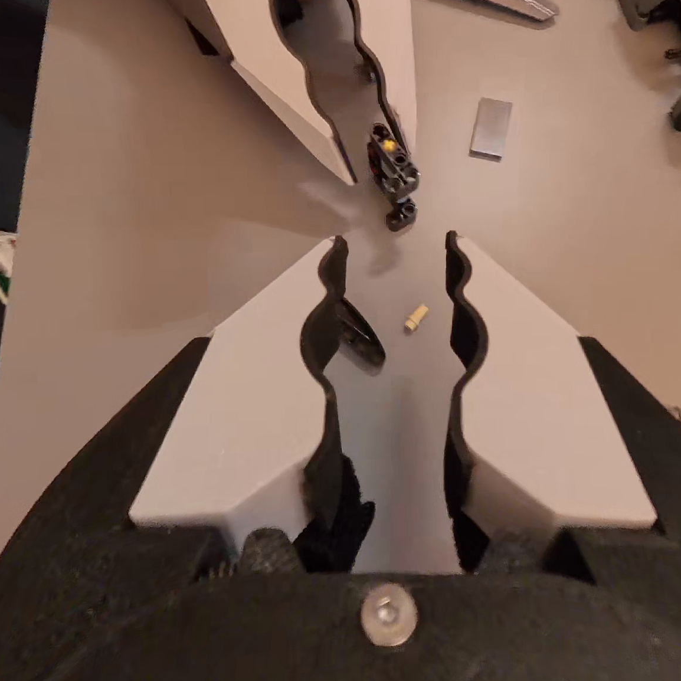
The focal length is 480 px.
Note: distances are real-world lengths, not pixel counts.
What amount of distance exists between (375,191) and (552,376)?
0.162 m

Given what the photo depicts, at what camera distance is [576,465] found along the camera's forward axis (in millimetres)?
68

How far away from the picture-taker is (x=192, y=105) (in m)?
0.241

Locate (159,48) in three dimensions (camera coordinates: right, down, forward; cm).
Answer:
(-9.4, -15.7, 25.0)

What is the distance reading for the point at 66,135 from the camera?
24.5cm

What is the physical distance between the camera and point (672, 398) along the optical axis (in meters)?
0.190

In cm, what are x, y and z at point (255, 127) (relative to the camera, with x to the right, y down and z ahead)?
(-4.1, -10.9, 23.5)

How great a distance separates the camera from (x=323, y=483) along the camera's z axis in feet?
0.251

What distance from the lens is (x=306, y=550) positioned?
0.197m

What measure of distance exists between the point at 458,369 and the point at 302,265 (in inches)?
4.35

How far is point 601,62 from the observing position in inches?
8.64

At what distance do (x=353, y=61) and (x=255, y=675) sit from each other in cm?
25.8

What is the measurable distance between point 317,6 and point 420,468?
9.59 inches

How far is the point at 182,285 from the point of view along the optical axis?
224 millimetres

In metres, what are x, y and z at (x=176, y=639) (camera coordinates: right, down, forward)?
(-0.016, 0.029, 0.053)

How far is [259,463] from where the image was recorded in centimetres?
7.3
